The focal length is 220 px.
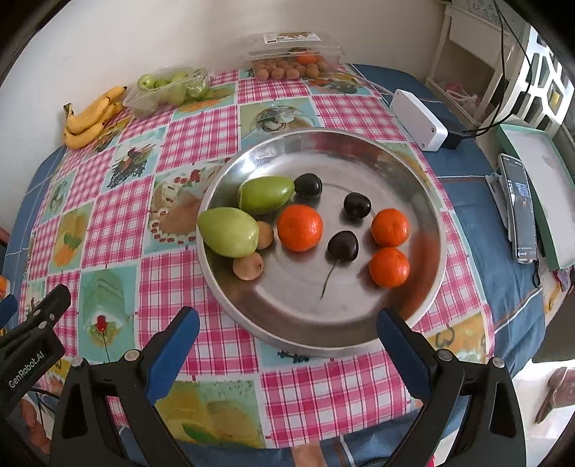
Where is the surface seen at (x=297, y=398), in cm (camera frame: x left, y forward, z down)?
(-0.9, 14.9, 12.4)

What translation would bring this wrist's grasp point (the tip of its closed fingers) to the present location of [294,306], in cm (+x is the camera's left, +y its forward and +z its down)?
(-0.6, 5.5, 1.5)

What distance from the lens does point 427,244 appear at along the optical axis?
183mm

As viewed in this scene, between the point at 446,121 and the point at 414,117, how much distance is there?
7.0 cm

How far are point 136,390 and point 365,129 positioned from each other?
35.2 cm

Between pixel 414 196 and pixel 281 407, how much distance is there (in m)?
0.24

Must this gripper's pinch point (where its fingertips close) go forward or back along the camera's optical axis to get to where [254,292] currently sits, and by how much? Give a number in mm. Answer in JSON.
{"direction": "forward", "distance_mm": 57}

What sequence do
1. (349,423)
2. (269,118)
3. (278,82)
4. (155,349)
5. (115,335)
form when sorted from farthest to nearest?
(278,82) > (269,118) > (115,335) > (349,423) > (155,349)

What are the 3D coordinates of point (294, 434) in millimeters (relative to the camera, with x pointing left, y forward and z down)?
(-6, 134, 157)

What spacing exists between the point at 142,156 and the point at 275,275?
0.29 meters

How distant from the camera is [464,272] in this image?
0.19m

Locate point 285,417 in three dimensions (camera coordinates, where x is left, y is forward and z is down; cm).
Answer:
(0.1, 14.2, 14.1)

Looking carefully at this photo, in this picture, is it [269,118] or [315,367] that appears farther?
[269,118]

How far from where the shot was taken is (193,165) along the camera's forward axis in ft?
0.83

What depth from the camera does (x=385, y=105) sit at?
0.30m

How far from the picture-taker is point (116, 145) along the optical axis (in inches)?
11.55

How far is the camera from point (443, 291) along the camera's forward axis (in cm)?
18.1

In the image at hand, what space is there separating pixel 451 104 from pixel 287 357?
62.2 centimetres

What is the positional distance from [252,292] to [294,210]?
0.08 metres

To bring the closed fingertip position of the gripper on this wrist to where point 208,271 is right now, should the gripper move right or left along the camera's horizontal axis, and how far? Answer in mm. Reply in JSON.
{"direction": "left", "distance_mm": 63}

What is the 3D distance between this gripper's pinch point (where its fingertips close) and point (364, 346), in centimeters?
6.6

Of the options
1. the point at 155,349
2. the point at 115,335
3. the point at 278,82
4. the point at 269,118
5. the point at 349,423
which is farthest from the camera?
the point at 278,82

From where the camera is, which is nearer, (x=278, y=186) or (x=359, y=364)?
(x=359, y=364)

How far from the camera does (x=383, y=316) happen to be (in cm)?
9.8

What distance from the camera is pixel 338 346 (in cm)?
14.2

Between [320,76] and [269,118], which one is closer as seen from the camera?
[269,118]

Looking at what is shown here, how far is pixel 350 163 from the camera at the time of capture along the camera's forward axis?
236 mm
